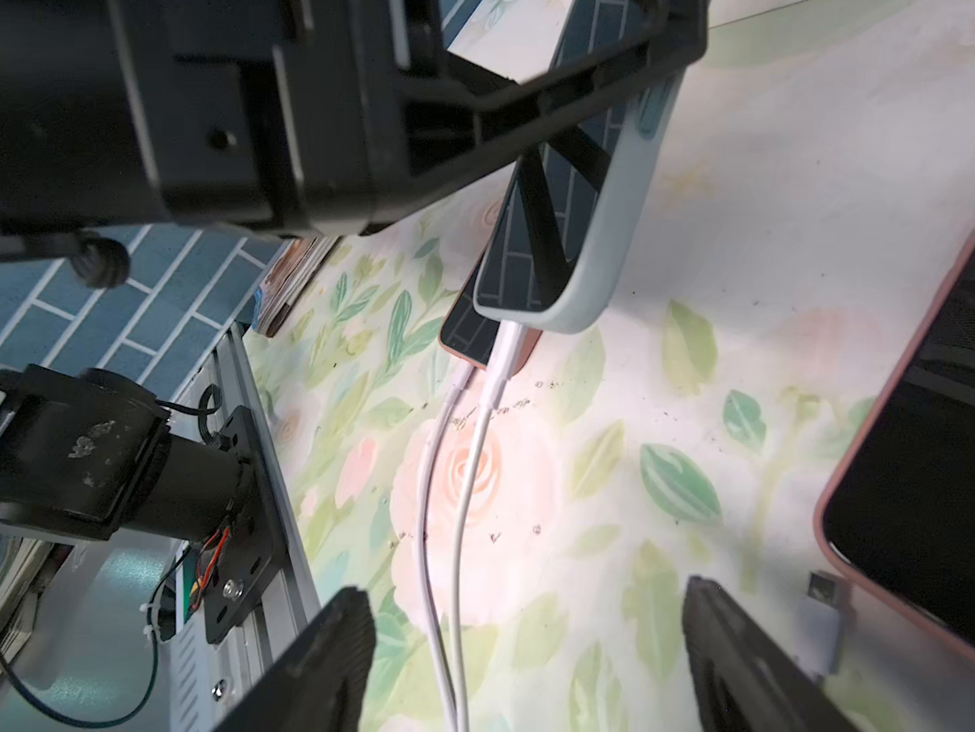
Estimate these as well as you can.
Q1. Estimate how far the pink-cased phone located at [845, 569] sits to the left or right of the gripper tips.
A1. 3.5 inches to the right.

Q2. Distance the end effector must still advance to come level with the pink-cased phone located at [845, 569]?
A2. 0.9 inches.

